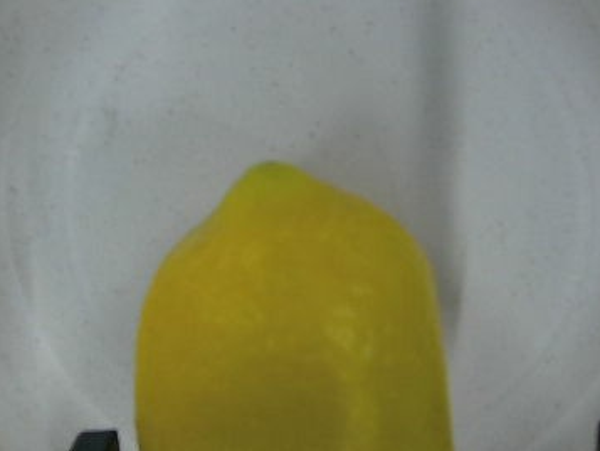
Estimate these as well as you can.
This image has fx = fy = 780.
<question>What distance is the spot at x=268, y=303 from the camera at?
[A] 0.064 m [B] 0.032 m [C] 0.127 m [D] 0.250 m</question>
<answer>C</answer>
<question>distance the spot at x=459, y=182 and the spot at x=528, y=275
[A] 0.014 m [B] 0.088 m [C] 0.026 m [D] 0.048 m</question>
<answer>C</answer>
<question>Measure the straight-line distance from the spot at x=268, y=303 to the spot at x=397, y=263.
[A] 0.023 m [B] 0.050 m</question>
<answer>A</answer>
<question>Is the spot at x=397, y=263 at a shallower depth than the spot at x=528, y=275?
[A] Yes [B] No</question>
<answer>A</answer>
